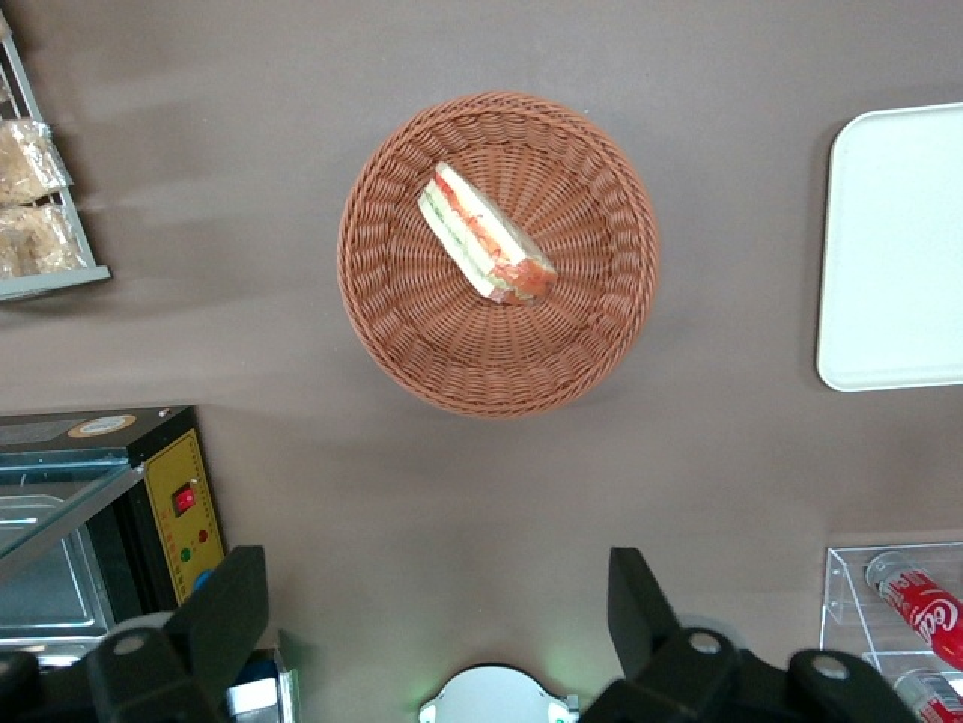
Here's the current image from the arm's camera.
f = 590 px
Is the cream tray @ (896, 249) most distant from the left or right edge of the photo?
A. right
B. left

B. left

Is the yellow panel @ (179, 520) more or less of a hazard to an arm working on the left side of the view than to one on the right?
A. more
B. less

A. more

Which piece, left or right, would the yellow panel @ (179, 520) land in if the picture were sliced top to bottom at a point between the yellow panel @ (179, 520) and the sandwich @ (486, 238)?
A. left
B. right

A. left

